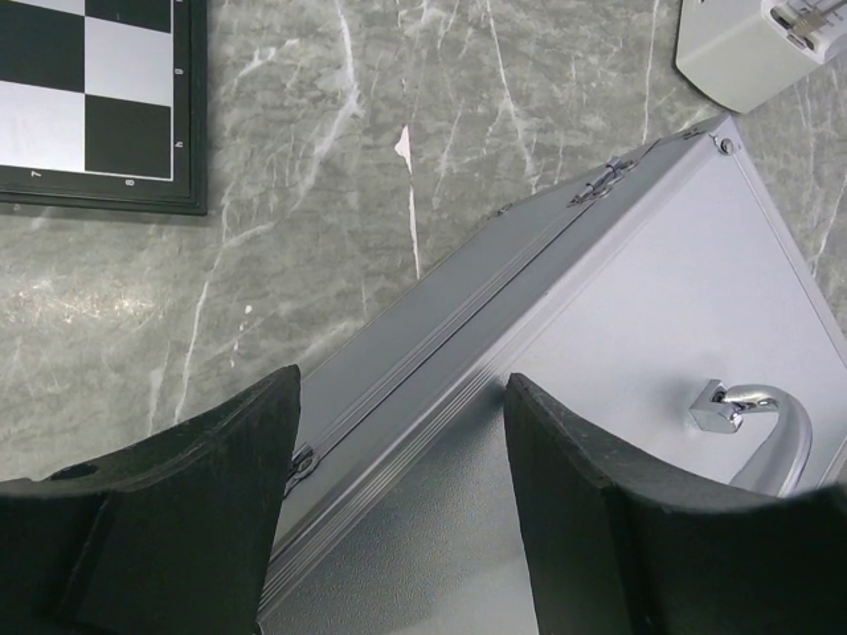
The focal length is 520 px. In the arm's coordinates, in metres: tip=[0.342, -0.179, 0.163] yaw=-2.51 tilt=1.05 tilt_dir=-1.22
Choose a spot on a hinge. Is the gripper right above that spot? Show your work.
Hinge: pixel (616, 168)
Spot straight below the gripper: (365, 380)
Error right in the picture ~ 0.104 m
Error up in the picture ~ 0.090 m
Picture right, in the arm's axes = (cos(yaw), sin(yaw)) = (cos(-2.51), sin(-2.51)) = (-0.807, -0.590)
Picture up, in the arm's axes = (-sin(yaw), cos(yaw)) = (0.590, -0.807)
Move = error right * picture right + error up * picture up = 0.104 * (-0.807, -0.590) + 0.090 * (0.590, -0.807) = (-0.031, -0.134) m
Goal = tip + move = (0.342, -0.179) + (-0.031, -0.134) = (0.311, -0.313) m
Length of the move = sqrt((-0.031)**2 + (-0.134)**2) = 0.138 m
Lined up (within 0.02 m)? 0.138 >= 0.02, so no
